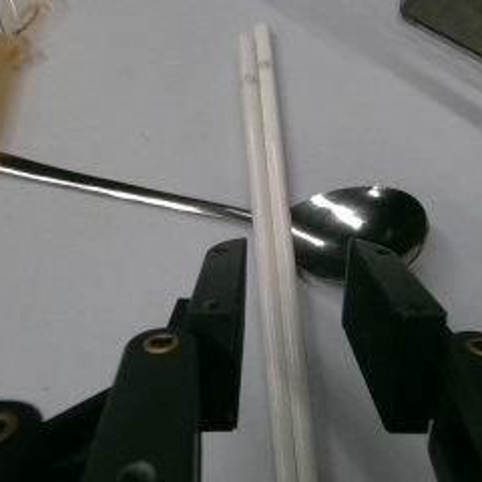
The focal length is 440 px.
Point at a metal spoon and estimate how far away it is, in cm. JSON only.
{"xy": [376, 215], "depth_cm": 13.4}
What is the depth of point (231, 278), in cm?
8.4
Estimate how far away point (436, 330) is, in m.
0.069
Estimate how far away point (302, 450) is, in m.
0.115
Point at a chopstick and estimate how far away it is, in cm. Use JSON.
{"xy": [264, 131], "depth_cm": 17.0}
